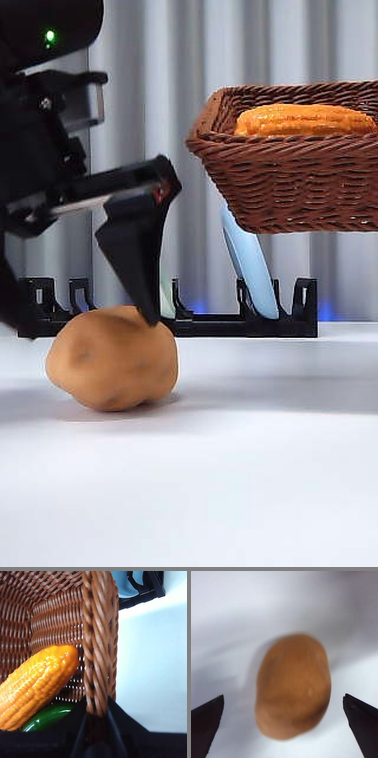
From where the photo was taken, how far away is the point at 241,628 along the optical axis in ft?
0.63

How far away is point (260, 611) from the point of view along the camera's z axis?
0.652 ft

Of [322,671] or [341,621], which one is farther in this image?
[341,621]

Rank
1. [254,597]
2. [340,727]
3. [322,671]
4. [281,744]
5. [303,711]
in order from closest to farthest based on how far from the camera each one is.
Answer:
[340,727] < [303,711] < [322,671] < [281,744] < [254,597]

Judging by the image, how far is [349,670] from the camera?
194 mm

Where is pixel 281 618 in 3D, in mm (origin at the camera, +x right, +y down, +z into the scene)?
(-3, -53, 200)

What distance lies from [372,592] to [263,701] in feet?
0.58

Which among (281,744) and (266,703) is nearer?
(266,703)

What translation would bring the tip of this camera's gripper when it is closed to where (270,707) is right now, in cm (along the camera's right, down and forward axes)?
(-1.1, 0.7, 0.7)

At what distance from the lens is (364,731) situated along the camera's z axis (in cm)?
8.1

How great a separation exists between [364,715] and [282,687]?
66 mm

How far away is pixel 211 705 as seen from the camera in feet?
0.34

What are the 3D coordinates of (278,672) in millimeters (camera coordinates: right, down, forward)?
(-5, 7, 149)

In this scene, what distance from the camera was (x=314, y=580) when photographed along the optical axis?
0.21m

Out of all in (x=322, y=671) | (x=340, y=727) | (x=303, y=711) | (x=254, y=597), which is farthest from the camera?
(x=254, y=597)

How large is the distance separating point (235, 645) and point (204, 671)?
0.04m

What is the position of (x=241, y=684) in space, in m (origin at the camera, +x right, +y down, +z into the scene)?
(-0.045, 0.021, 0.185)

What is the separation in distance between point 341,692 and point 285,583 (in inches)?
5.50

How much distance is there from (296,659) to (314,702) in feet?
0.13

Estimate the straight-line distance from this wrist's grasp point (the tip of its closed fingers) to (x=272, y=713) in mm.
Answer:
16

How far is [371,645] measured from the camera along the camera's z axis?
7.86 inches

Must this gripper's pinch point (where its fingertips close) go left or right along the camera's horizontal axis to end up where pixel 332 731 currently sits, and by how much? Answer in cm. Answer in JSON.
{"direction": "right", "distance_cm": 2.9}

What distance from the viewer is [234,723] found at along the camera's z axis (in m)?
0.10

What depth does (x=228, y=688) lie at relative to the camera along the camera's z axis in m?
0.18

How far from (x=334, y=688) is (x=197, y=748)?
0.490 feet

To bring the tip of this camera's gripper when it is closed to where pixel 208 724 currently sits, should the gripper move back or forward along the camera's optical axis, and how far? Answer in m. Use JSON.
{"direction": "back", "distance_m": 0.046}

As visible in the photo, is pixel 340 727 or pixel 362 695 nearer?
pixel 340 727
